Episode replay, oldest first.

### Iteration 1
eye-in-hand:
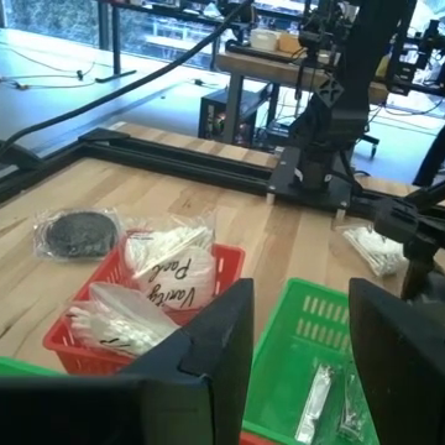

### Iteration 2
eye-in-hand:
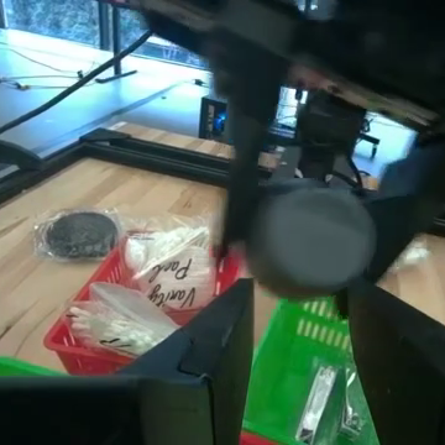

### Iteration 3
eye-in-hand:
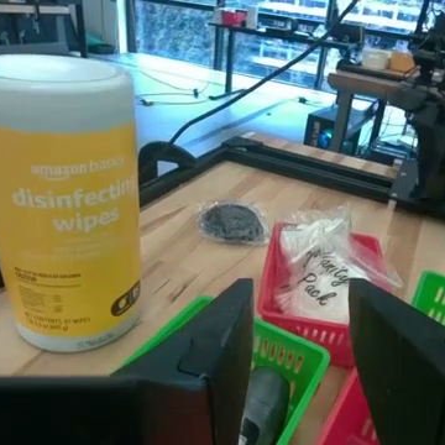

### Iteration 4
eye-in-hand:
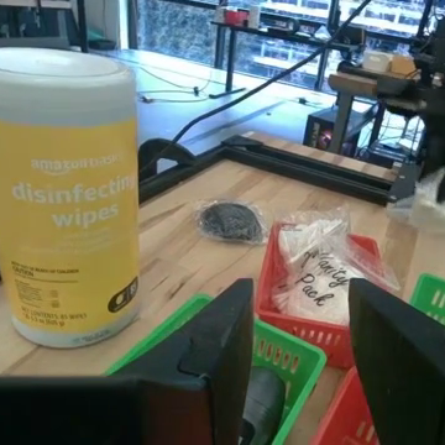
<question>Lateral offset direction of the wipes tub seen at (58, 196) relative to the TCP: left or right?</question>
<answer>left</answer>
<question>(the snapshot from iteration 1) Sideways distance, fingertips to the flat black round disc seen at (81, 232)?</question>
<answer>22.5 cm to the left</answer>
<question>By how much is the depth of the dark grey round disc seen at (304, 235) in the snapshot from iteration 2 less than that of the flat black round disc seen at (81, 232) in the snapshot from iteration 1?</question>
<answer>33.0 cm</answer>
